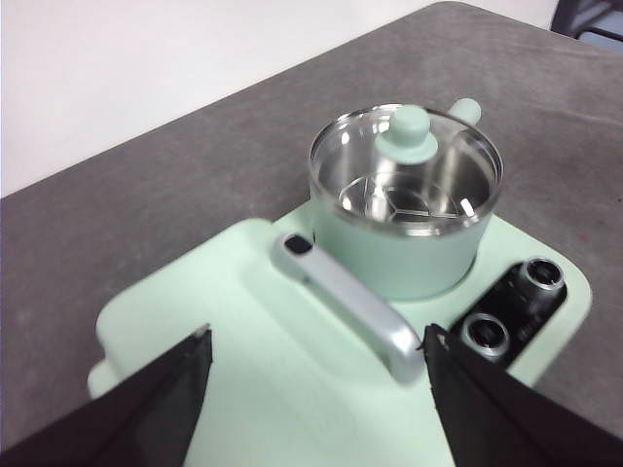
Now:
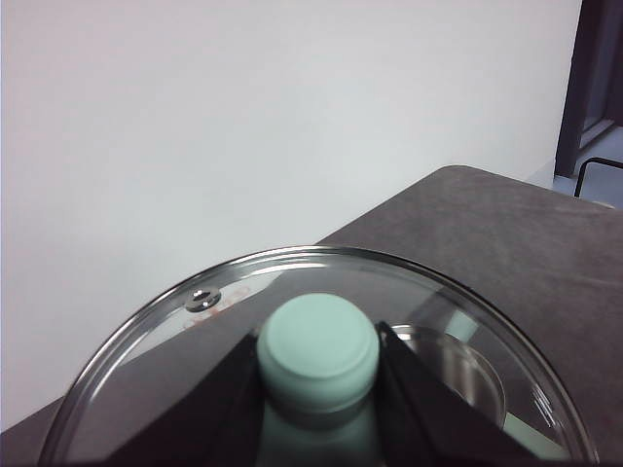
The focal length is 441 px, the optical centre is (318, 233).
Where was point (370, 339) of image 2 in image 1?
moved
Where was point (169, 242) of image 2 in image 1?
[115, 27]
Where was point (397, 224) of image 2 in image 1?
[382, 54]
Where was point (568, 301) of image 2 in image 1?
[557, 133]
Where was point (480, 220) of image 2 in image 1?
[472, 55]
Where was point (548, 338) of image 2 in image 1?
[532, 165]
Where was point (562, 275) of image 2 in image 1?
[553, 110]
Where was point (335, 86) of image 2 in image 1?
out of view
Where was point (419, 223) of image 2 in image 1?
[405, 54]
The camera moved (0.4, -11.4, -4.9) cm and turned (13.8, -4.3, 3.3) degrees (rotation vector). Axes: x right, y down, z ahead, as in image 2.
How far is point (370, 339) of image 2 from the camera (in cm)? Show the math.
Same point in image 1: it moved, so can't triangulate
Depth ≈ 10.6 cm
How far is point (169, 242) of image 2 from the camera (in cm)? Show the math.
Same point in image 1: (115, 27)
Lens distortion: small
Corrected for the turn = (115, 27) rotated by (-13.8, 4.3, -3.3) degrees = (159, 159)
Shift in y = 159 - 242 = -83 px
Pixels from centre = 159 - 233 = -74 px
Depth = (focal length * move down - pixels from centre * move ahead) / shift = (441 * (-11.4) - (-74) * (-4.9)) / (-83) = (-5027.4 - 362.6) / (-83) = -5390 / (-83) = 64.9 cm
